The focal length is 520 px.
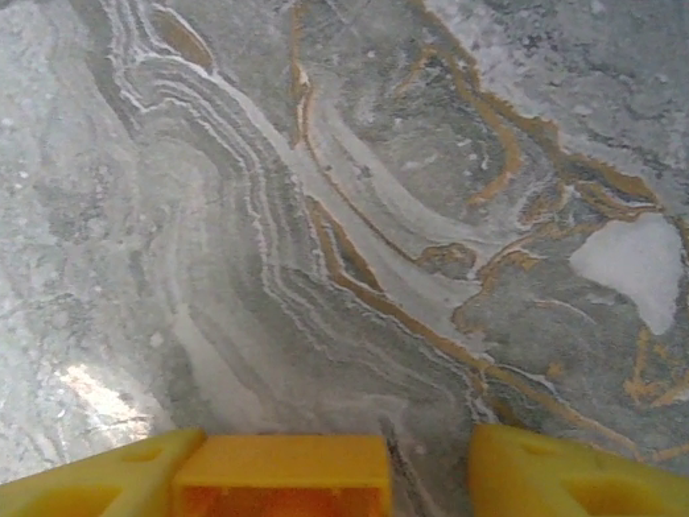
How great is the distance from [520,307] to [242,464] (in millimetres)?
55

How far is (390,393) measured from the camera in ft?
0.313

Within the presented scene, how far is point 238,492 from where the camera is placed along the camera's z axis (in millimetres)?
80

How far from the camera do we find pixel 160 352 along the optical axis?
9.7 centimetres

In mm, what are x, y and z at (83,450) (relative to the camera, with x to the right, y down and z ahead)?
(-50, 37, 97)

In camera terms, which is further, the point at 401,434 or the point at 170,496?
the point at 401,434

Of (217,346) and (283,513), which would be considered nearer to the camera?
(283,513)

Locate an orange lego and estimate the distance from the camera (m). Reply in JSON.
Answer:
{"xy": [281, 500], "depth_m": 0.078}

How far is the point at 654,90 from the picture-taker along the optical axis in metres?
0.093

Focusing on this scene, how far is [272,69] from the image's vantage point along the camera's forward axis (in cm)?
9.6

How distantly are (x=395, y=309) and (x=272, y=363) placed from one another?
0.082ft

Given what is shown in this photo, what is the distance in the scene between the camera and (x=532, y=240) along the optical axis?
9.4 centimetres

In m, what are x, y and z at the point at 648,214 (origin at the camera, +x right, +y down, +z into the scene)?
(0.055, -0.008, 0.093)

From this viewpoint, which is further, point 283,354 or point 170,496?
point 283,354

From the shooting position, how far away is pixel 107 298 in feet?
0.319

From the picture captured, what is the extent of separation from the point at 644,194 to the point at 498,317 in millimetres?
35

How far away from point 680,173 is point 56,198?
11.6 cm

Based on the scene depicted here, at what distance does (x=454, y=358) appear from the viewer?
0.095 metres
